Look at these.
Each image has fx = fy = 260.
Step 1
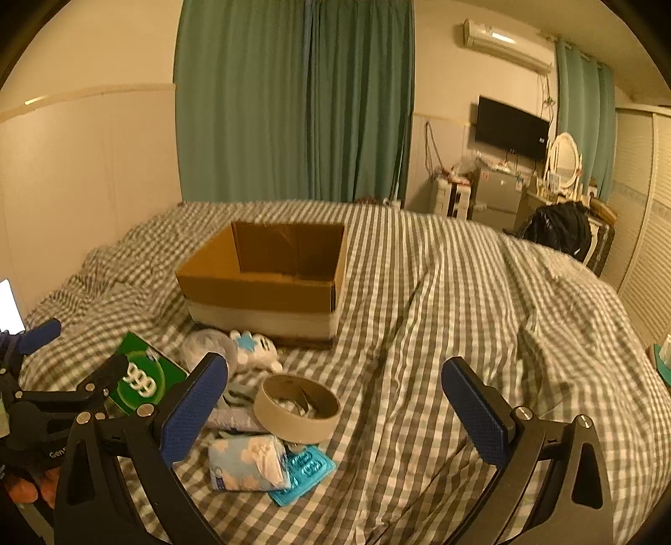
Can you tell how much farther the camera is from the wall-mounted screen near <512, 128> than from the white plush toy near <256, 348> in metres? 1.25 meters
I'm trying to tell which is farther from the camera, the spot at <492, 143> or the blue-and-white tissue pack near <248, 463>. the spot at <492, 143>
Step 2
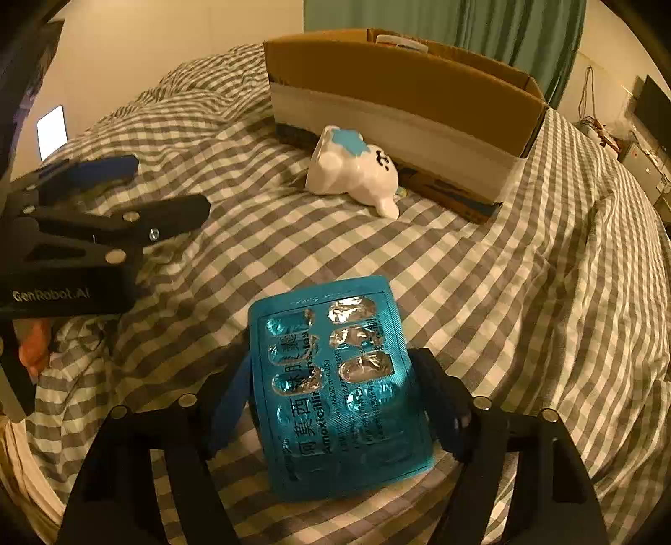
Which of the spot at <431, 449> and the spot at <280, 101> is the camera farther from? the spot at <280, 101>
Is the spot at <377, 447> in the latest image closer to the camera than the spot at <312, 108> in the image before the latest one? yes
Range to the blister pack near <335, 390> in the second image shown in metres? 0.10 meters
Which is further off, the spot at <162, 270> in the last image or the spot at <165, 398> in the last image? the spot at <162, 270> in the last image
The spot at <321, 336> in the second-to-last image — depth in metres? 0.33 meters
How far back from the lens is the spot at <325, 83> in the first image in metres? 1.86 meters
